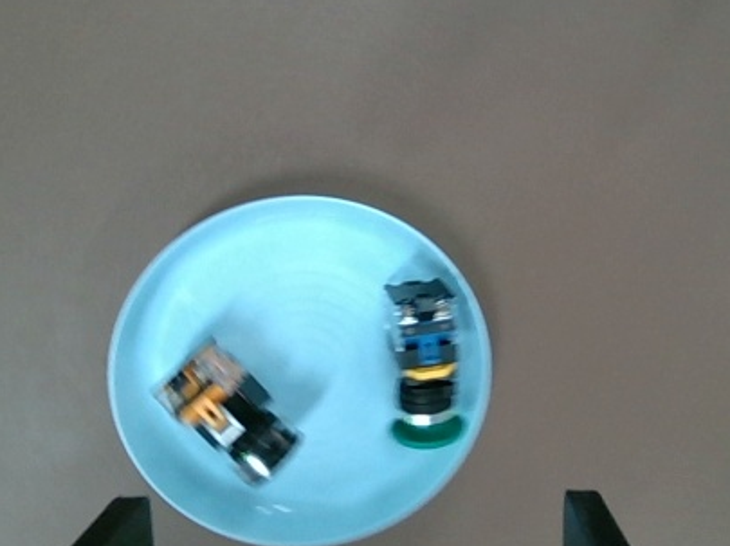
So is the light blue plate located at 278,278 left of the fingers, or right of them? left
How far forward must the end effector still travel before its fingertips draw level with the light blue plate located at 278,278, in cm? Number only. 18.6
